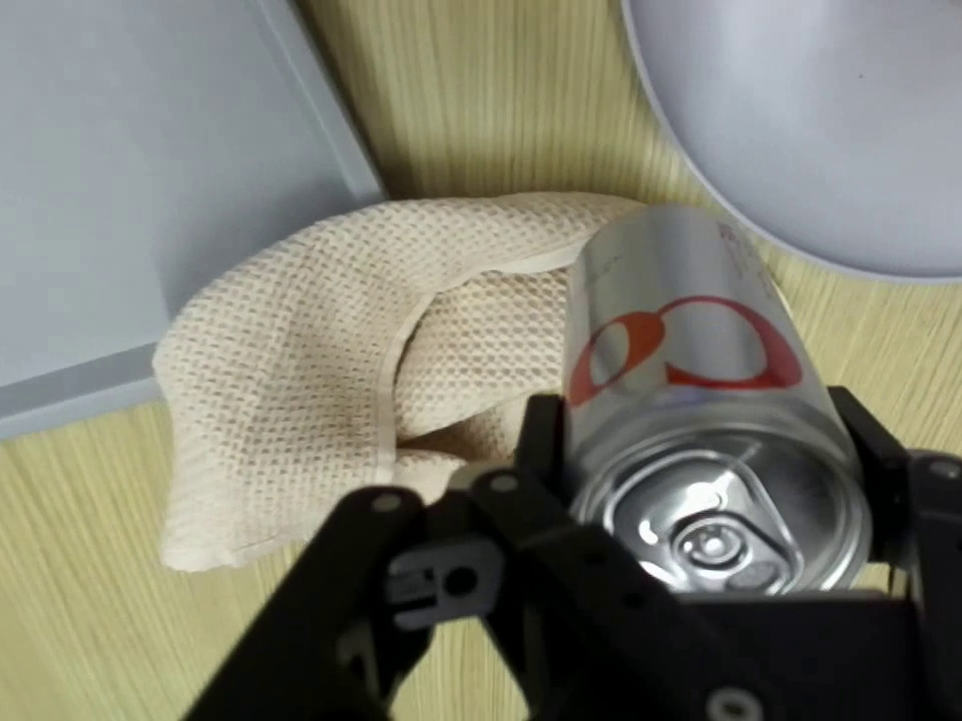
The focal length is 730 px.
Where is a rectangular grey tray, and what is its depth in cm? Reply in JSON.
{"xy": [132, 143], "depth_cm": 27.3}
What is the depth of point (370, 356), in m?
0.31
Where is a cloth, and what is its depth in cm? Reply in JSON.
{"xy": [356, 358], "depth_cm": 30.2}
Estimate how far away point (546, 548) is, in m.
0.09
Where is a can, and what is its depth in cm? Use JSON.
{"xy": [711, 457], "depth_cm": 12.7}
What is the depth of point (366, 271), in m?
0.27
